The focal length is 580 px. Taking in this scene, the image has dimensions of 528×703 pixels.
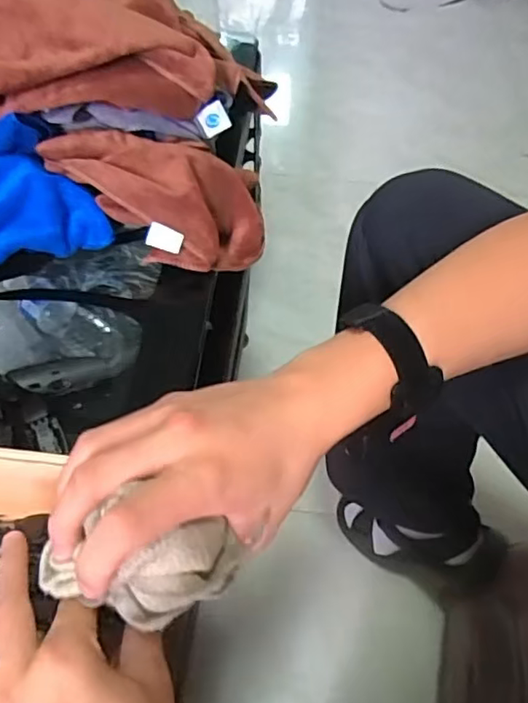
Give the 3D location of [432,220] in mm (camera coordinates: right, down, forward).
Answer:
(135, -104, 451)

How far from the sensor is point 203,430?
0.931 ft

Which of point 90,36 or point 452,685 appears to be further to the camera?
point 452,685

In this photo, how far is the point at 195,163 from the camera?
558 mm

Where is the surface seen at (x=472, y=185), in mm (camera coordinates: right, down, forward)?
(168, -134, 454)

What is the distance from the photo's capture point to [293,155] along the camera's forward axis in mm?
1450

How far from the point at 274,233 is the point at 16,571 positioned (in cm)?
105.6

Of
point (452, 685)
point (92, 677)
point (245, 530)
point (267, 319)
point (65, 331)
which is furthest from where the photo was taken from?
point (267, 319)

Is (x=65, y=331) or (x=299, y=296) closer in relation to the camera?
(x=65, y=331)

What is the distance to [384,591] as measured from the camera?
0.841 m

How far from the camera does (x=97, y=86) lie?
529mm

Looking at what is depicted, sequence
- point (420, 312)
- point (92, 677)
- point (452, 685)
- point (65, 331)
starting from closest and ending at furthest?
point (92, 677)
point (420, 312)
point (452, 685)
point (65, 331)

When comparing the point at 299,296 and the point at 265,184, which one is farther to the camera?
the point at 265,184

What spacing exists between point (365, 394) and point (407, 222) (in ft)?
0.624

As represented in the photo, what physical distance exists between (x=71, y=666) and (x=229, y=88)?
57.2cm

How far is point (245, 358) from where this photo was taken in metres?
1.086

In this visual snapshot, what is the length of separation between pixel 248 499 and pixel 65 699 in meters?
0.110

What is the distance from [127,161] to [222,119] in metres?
0.134

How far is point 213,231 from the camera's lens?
1.871ft

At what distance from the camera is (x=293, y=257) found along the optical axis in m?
1.229

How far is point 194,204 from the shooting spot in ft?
1.816

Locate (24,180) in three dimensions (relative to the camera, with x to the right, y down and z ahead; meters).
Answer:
(-0.227, -0.164, 0.557)

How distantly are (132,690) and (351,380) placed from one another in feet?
0.587
